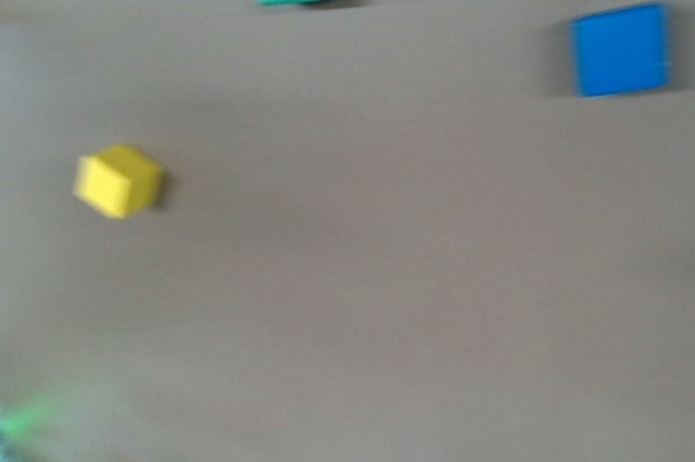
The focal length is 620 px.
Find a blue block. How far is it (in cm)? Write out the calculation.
Position in the image: (620, 50)
Endpoints: (618, 9), (624, 95)
Span in pixels = √((624 − 618)² + (95 − 9)²) = 86 px
Actual span ≈ 5.2 cm
Depth = focal length × actual span ÷ span in pixels = 620 × 5.2 ÷ 86 = 37.5 cm
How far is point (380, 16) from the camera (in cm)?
47.9
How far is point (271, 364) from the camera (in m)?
0.69
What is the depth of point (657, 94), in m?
0.43
